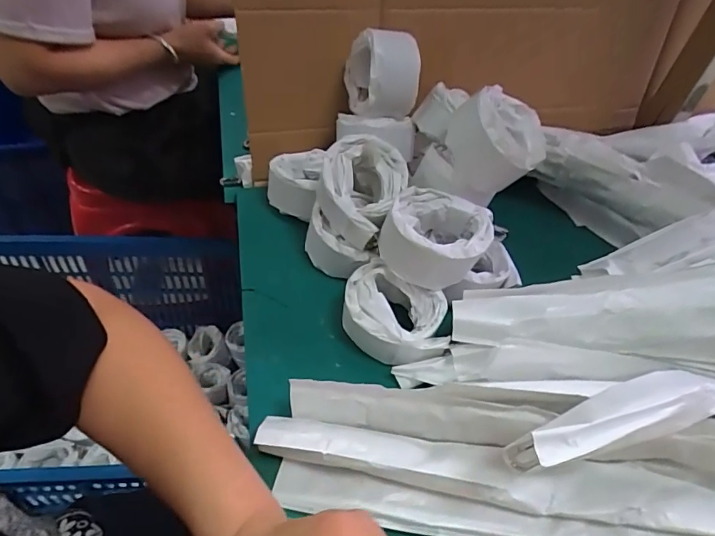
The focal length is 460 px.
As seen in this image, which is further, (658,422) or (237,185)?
(237,185)

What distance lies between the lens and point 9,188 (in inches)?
61.68

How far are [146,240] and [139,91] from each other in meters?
0.317

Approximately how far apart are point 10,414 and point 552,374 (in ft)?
1.181

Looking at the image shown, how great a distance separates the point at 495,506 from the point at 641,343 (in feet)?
0.563

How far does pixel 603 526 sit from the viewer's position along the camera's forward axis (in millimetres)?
334

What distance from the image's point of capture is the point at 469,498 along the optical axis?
34.5 centimetres

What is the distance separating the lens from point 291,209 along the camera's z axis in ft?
1.840

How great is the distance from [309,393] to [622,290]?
10.85 inches

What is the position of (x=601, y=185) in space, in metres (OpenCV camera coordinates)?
(0.300, -0.102, 0.574)

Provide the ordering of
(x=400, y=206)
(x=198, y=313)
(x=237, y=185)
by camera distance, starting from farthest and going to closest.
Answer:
(x=198, y=313) → (x=237, y=185) → (x=400, y=206)

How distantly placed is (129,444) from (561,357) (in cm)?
31.4

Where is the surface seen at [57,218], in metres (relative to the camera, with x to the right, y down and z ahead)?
(-1.038, -0.170, 1.602)

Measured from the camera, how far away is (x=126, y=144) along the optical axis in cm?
92.3

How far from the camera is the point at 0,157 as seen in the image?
150.4cm

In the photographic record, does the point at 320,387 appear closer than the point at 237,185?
Yes

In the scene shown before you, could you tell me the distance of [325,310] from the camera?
482mm

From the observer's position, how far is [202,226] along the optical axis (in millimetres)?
1095

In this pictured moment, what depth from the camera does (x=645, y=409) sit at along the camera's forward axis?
30.5cm

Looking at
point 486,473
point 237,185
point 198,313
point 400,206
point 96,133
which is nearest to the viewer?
point 486,473

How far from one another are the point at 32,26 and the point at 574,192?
783 mm

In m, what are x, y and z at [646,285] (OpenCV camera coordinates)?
(0.247, 0.015, 0.399)

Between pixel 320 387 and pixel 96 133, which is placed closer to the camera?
pixel 320 387
